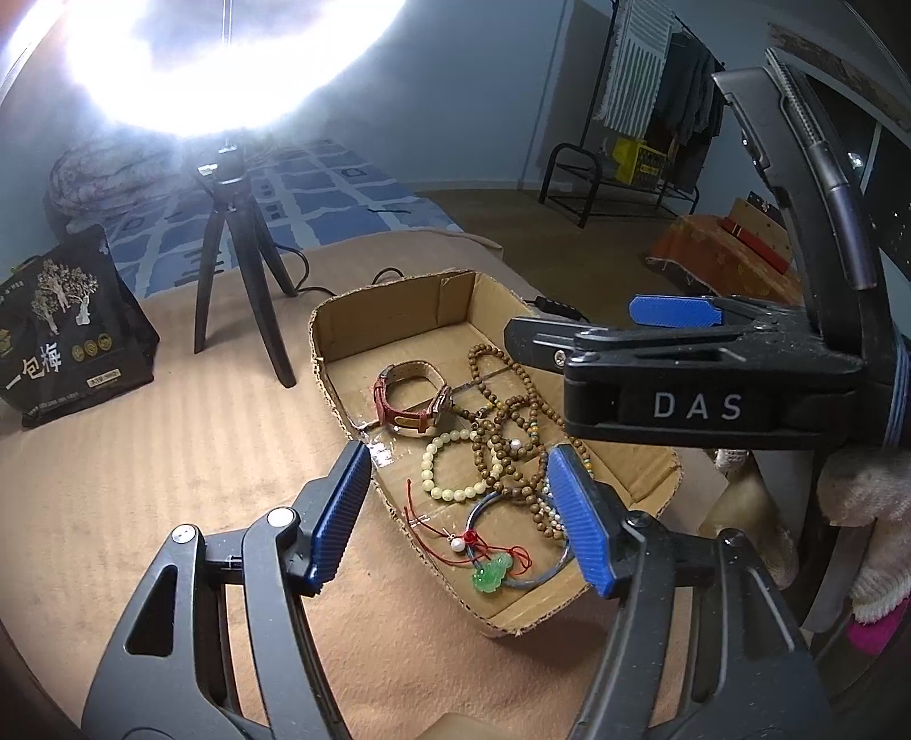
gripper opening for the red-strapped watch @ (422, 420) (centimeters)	5.8
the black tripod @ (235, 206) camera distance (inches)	8.4
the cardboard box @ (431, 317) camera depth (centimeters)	34.0
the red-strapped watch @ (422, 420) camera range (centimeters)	24.6
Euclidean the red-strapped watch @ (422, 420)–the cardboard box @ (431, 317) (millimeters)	126
